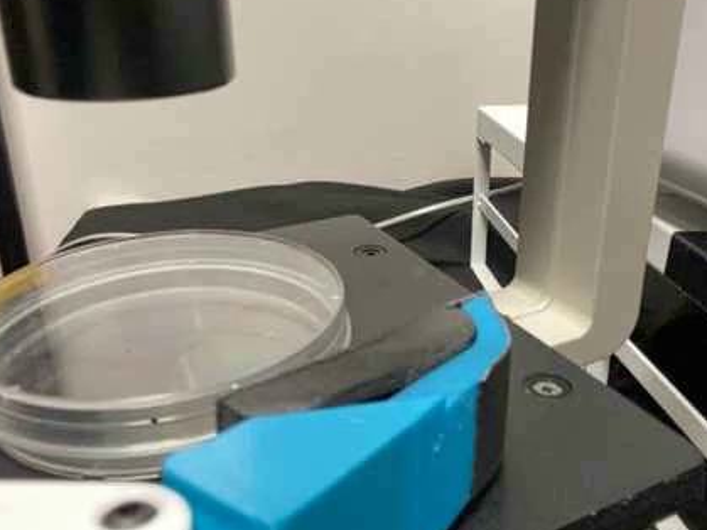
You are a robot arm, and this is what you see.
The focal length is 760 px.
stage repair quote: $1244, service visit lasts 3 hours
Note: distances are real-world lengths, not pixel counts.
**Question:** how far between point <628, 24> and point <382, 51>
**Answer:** Looks like 28.3 inches.

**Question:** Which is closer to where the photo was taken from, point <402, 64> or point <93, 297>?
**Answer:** Point <93, 297> is in front.

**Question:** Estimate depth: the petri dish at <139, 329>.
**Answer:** Somewhere near 7.1 inches.

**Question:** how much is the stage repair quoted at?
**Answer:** $1244

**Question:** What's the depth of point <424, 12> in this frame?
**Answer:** I'd estimate 34.6 inches.

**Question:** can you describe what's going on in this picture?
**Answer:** a clear round dish sits on a flat black stage, next to a bright blue and black piece. a black cylinder hangs down from above, and a pale beige upright stands on the right. behind it all there's a light wall, some dark material and a white frame.

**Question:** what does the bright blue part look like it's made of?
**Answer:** plastic, by the look of it

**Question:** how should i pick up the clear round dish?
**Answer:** hold it gently by the sides and keep it level so you don't squeeze or tip it.

